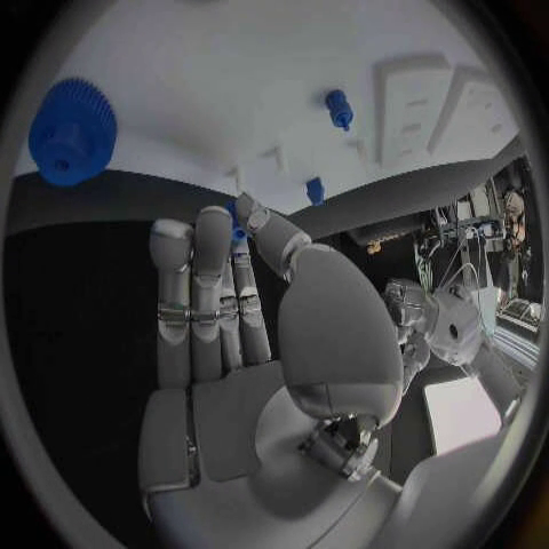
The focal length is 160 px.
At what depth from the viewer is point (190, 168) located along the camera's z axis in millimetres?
106

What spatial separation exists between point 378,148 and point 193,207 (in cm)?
22.0

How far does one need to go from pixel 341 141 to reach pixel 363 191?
0.160 metres

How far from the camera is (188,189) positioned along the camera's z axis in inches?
5.58

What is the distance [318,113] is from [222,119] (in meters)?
0.062

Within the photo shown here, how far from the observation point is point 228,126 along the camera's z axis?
80 millimetres

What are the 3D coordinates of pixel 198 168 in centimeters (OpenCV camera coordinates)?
(-6.1, -7.1, 11.0)

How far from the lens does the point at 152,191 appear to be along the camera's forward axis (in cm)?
12.1

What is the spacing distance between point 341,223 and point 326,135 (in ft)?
1.318

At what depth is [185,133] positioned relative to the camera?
0.074 metres

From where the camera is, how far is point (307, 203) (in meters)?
0.236

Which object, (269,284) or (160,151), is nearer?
(160,151)

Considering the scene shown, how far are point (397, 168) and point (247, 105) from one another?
0.191 metres

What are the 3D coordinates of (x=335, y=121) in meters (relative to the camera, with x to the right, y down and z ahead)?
(0.038, -0.072, 0.069)

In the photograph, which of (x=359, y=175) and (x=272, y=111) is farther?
(x=359, y=175)

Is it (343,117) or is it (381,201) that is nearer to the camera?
(343,117)

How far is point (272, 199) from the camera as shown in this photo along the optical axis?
0.202 metres

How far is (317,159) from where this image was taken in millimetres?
130

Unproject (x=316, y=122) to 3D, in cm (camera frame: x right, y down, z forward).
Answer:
(3.2, -8.6, 8.7)

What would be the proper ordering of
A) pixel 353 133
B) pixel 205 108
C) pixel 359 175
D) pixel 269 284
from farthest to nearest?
pixel 269 284, pixel 359 175, pixel 353 133, pixel 205 108

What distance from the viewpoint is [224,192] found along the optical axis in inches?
6.21

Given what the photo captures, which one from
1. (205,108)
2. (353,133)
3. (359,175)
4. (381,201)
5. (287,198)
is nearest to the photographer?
(205,108)

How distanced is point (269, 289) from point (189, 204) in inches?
25.51
